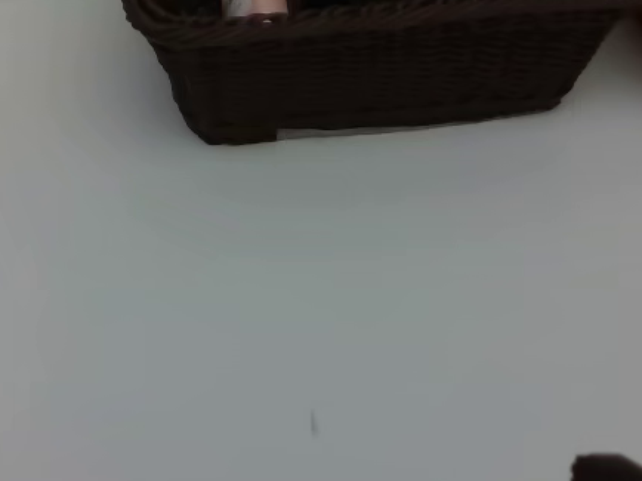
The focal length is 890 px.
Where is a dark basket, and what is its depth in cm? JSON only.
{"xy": [398, 58], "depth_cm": 49.5}
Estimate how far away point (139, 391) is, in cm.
43.1
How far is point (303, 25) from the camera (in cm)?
45.8
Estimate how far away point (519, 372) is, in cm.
44.1
